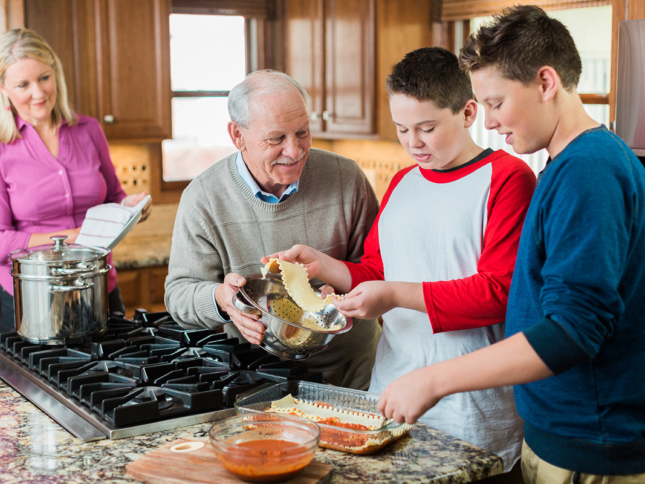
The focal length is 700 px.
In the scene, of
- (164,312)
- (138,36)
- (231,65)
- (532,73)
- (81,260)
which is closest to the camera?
(532,73)

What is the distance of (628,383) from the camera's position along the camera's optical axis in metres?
1.05

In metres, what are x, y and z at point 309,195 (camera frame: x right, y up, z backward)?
(-0.03, 0.12, -1.81)

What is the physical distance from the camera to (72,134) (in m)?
2.57

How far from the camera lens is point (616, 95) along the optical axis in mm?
2135

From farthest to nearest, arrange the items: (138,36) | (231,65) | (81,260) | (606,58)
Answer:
(231,65) → (138,36) → (606,58) → (81,260)

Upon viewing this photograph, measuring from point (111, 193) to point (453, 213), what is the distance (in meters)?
1.71

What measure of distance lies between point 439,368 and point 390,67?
264cm

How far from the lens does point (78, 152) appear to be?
8.40 feet

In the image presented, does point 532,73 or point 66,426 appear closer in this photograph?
point 532,73

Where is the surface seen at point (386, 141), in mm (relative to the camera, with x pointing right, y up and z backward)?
(356, 556, -3892)

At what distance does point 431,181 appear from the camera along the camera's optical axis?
1.47m

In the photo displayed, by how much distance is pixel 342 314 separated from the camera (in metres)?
1.41

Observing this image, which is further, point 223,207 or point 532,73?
point 223,207

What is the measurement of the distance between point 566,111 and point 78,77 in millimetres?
2879

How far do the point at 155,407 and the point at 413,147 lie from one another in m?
0.70

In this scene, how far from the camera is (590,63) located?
2.75m

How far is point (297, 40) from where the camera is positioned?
3.93 meters

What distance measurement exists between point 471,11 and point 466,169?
1985 mm

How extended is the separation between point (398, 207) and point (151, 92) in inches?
95.9

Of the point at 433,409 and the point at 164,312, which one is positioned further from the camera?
the point at 164,312

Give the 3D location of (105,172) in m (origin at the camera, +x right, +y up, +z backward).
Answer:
(-0.83, 0.27, -2.67)

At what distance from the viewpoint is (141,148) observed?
388 centimetres
